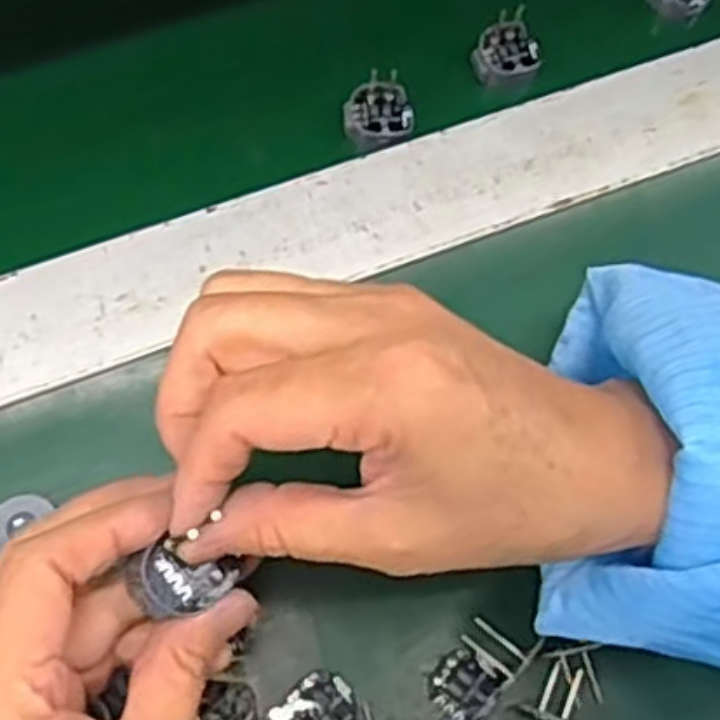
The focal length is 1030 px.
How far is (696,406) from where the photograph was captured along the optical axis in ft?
0.90

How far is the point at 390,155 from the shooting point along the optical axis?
1.387 feet

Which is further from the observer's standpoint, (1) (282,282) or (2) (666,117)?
(2) (666,117)

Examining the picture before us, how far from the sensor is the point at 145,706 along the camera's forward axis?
26.6cm

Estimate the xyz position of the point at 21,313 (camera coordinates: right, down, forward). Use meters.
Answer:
(-0.129, -0.018, 0.385)

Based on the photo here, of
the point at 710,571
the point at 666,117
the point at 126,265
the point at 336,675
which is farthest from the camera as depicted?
the point at 666,117

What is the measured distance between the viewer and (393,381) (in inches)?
9.58

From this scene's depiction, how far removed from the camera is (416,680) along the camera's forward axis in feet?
1.18

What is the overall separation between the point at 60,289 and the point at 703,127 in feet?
0.91

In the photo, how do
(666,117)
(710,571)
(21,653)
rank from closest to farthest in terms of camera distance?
(21,653) < (710,571) < (666,117)

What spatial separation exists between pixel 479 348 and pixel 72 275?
0.20 m

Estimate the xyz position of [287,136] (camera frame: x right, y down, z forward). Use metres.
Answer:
(-0.031, -0.095, 0.435)

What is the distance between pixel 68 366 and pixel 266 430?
0.16m

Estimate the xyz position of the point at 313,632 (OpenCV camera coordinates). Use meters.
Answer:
(-0.017, 0.095, 0.359)

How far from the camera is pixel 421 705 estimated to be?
35.8 cm

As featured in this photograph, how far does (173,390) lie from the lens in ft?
0.89

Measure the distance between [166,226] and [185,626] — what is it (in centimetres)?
17.9

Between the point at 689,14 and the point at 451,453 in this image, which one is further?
the point at 689,14

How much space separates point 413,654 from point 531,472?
5.24 inches

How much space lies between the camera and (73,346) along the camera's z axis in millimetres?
384

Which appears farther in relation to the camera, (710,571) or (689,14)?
(689,14)

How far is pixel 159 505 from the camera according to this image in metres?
0.27

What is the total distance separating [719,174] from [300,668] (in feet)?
0.85
